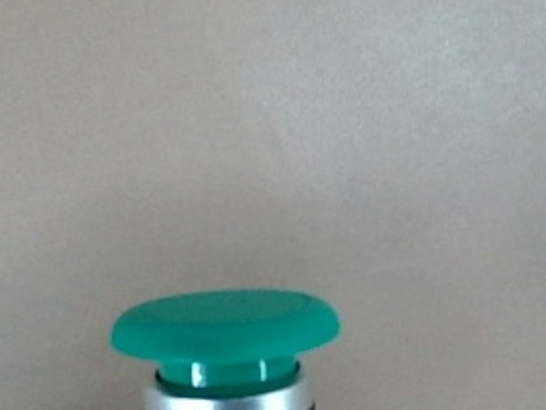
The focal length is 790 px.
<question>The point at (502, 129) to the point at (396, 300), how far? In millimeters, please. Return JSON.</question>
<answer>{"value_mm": 82}</answer>
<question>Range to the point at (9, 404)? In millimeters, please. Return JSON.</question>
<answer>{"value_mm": 336}</answer>
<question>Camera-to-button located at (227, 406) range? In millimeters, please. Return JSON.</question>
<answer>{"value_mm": 130}</answer>
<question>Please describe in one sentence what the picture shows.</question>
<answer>The picture shows a green, mushroom-shaped push button with a silver metallic collar, set against a plain greyish-brown background.</answer>
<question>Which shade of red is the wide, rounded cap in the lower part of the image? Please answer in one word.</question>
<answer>Green</answer>
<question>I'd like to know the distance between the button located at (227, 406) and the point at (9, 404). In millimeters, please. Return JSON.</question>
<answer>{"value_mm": 237}</answer>
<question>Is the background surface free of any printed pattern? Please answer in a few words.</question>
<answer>Yes, it is plain.</answer>
